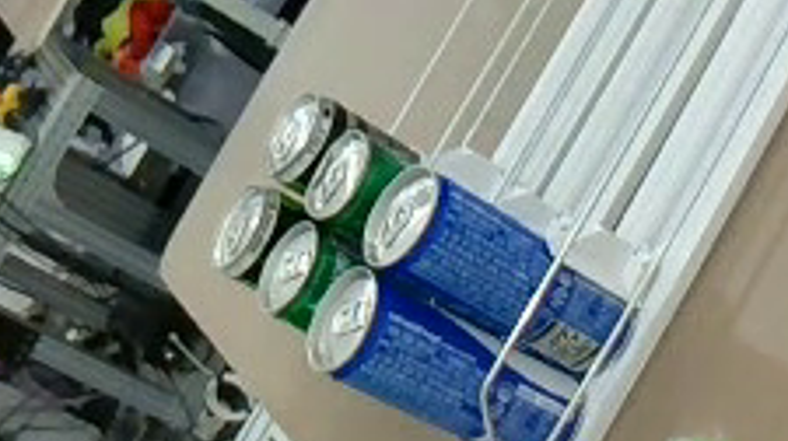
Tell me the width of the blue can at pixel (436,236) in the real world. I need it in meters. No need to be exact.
about 0.05m

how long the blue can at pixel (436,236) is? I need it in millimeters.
about 135mm

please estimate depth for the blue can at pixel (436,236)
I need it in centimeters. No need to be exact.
about 56cm

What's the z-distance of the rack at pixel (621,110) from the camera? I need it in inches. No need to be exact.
about 28in

